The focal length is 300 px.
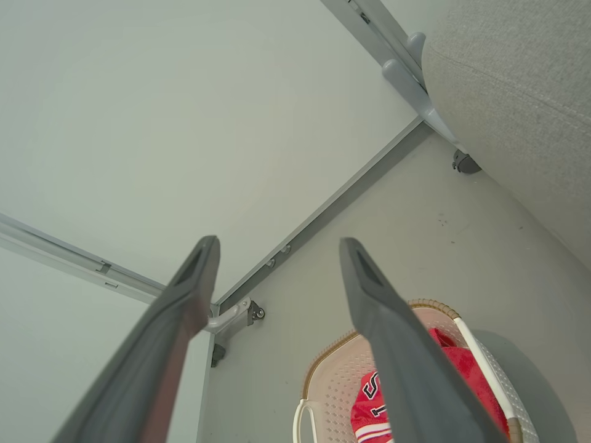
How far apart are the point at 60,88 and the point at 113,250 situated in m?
0.507

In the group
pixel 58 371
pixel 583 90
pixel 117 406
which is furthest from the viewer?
pixel 58 371

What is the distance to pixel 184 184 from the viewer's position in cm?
81.6

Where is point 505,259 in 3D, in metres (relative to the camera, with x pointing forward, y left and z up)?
(0.532, -0.351, -0.064)

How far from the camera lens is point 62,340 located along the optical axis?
0.704 meters

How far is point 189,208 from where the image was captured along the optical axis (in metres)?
0.867

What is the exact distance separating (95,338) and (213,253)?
2.938 ft

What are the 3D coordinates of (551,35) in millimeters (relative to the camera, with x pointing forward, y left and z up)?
(245, -203, 148)

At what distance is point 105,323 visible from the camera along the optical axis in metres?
0.805

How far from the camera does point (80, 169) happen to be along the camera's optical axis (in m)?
0.751

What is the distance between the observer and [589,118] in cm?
21.2

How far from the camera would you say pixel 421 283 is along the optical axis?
2.062ft

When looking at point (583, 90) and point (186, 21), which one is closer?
point (583, 90)

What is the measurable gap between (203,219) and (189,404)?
0.539 metres

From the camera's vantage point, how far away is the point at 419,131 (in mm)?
833

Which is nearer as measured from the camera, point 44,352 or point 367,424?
point 367,424

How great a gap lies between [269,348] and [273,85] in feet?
2.377

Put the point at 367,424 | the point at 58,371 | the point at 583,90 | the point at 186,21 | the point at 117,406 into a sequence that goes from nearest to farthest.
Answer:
the point at 117,406 → the point at 583,90 → the point at 367,424 → the point at 186,21 → the point at 58,371

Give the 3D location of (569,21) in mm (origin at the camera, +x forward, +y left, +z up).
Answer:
(234, -209, 153)

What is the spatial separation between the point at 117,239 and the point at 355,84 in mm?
823

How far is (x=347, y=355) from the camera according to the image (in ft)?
1.715

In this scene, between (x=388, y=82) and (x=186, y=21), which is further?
(x=388, y=82)

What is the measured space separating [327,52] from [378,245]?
1.512 feet
